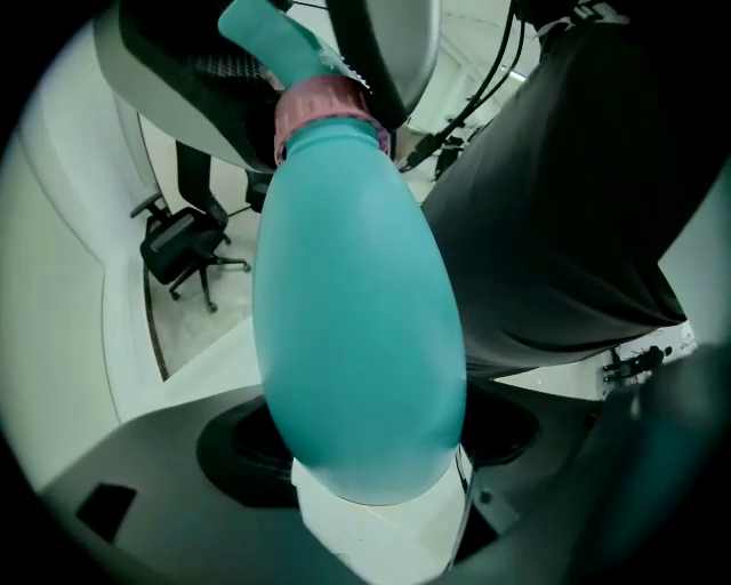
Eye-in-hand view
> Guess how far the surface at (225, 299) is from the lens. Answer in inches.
The estimated depth of the surface at (225, 299) from the camera is 40.8 in.
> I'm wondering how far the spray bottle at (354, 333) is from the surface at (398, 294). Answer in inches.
The real-world distance between the surface at (398, 294) and the spray bottle at (354, 333) is approximately 0.7 in.
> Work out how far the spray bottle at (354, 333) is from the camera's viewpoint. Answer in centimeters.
The spray bottle at (354, 333) is at a depth of 5.1 cm.
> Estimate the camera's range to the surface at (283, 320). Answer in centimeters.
In this image, the depth of the surface at (283, 320) is roughly 5.3 cm.
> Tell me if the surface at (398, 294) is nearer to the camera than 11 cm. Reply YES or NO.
YES
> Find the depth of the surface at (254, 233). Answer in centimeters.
From the lens, the surface at (254, 233) is about 135.8 cm away.
